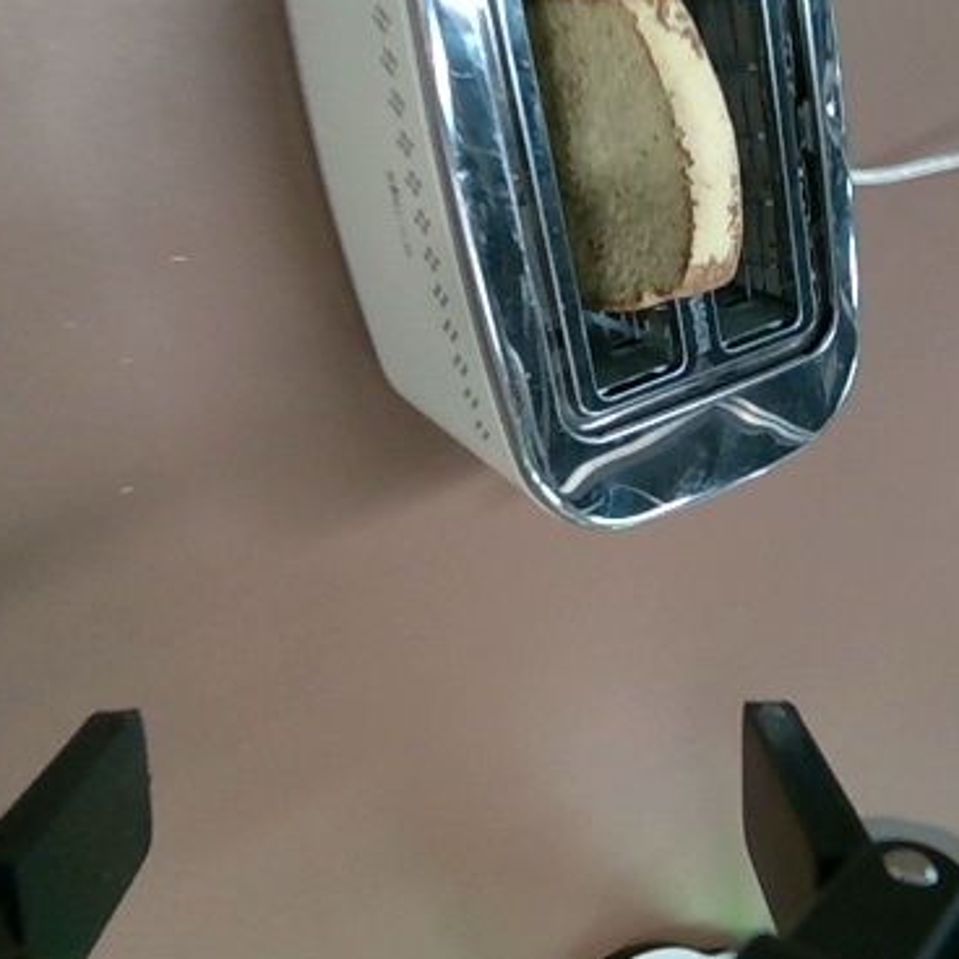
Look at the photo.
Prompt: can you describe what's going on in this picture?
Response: a white toaster with a shiny metal top sits on a brownish surface with a slice of bread sticking out of one slot. two dark gripper fingers reach in from the bottom corners, and a pale cord runs off to the right.

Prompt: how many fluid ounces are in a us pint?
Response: 16 fluid ounces

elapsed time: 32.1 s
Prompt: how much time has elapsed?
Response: 32.1 seconds have elapsed.

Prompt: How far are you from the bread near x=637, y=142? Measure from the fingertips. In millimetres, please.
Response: 194 millimetres.

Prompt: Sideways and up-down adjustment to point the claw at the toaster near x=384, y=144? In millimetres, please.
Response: Left: 33 millimetres and up: 111 millimetres.

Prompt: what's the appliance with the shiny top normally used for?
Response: it's normally used for toasting slices of bread.

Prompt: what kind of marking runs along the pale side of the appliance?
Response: there's a long row of small dark marks in little clusters running along it.

